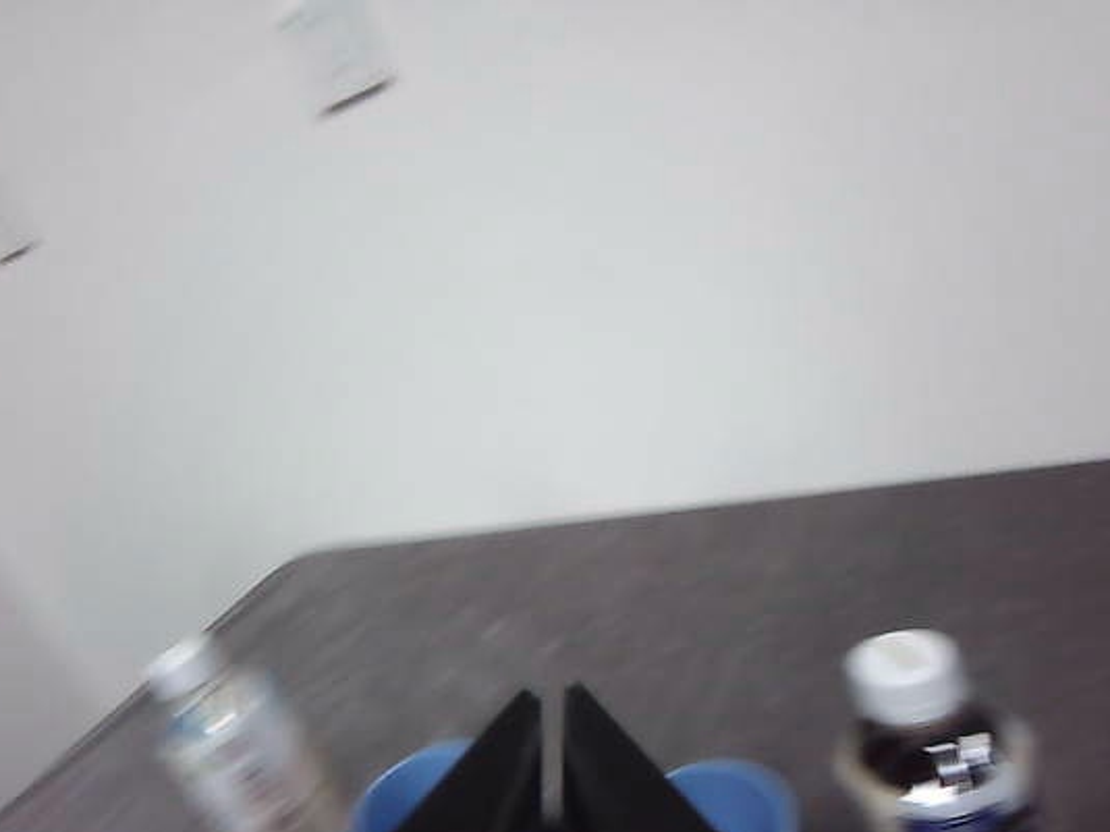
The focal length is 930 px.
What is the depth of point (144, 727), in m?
0.919
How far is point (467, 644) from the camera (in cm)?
84.1
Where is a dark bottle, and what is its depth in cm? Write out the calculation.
Position in the image: (942, 810)
Opposite edges: (864, 815), (1035, 781)
Apparent size = sqrt((1035 - 864)^2 + (815 - 781)^2) = 174 px
True size: about 5.6 cm
Depth = focal length * true size / apparent size = 930 * 5.6 / 174 = 29.9 cm
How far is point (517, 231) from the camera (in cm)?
85.6
